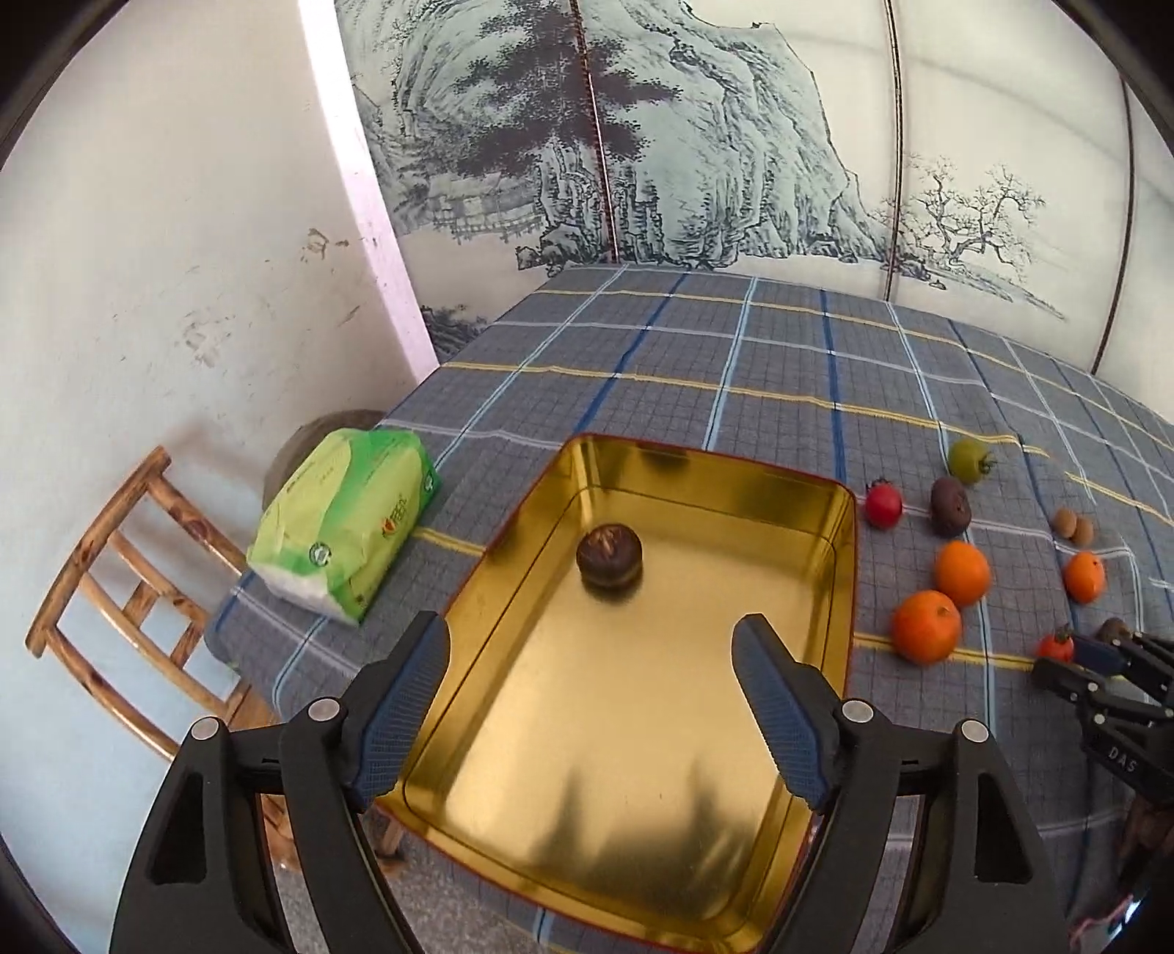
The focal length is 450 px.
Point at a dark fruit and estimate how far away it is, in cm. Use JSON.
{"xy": [610, 556], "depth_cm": 24.5}
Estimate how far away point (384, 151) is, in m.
0.65
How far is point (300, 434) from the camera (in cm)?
81.8
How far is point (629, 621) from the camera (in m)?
0.24
